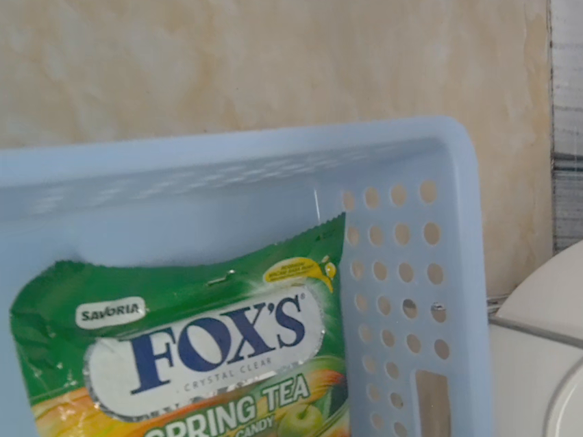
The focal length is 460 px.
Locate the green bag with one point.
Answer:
[188,424]

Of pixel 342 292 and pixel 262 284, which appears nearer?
pixel 262 284

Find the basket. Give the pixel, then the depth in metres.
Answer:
(46, 169), 0.095 metres

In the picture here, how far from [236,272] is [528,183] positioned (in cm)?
23.2

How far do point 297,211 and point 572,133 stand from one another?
9.82 inches

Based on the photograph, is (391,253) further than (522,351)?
No

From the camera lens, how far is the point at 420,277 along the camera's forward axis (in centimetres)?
17.0

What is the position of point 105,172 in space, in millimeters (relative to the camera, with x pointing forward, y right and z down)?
(100, -37, -7)

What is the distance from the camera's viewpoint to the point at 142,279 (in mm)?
164

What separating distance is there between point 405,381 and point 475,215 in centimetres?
7.0

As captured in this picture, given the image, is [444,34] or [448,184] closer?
[448,184]

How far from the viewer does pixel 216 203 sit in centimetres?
19.4

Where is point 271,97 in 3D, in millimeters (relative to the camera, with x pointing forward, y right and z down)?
(213, -7, -46)

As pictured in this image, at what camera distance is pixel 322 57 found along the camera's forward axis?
0.226 meters

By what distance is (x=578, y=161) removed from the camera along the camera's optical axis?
33.7 cm

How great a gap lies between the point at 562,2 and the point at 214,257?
1.028 feet

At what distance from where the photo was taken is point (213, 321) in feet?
0.564

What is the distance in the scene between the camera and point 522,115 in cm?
30.6

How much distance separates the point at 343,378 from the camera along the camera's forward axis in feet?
0.669
